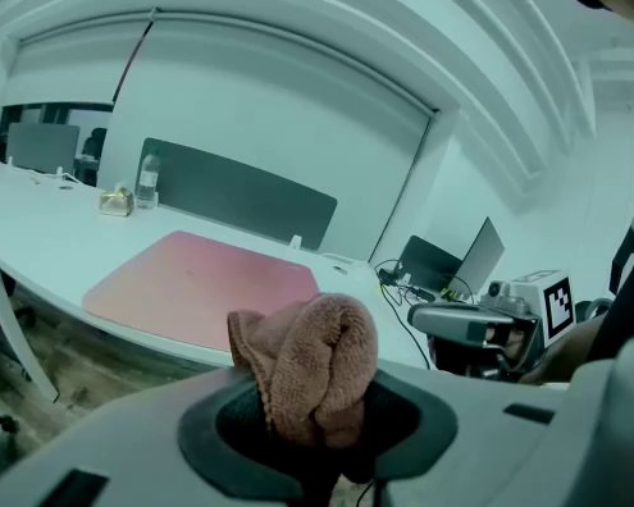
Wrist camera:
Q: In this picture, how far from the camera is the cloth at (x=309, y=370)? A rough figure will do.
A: Close to 67 mm.
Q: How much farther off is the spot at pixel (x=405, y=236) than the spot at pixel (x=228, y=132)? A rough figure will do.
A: Just about 189 mm.
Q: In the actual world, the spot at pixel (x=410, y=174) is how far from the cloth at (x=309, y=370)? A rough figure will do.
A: Somewhere around 1256 mm.
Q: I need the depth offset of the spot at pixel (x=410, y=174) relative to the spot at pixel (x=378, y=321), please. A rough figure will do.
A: 580 mm more distance.
